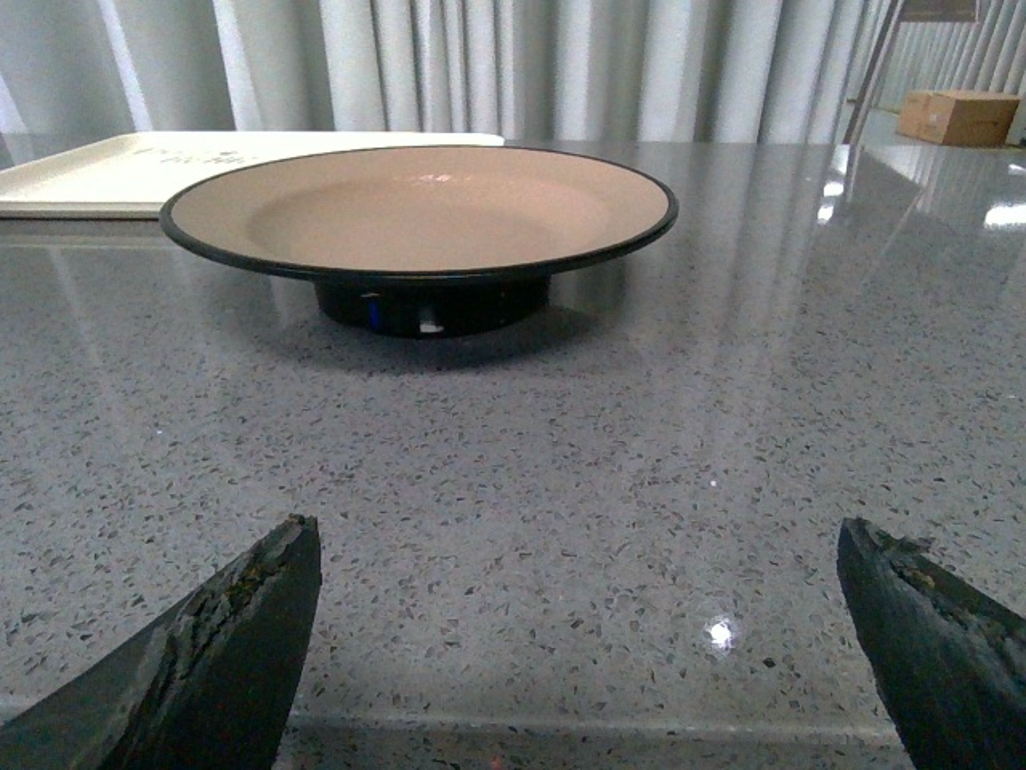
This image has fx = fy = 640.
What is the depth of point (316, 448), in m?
0.206
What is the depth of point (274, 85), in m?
0.685
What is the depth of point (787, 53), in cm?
66.1
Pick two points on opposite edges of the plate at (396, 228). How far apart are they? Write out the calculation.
Actual span ≈ 17.7 cm
Edge pixels: (175, 240), (651, 240)
Span in pixels = 651 - 175 = 476 px
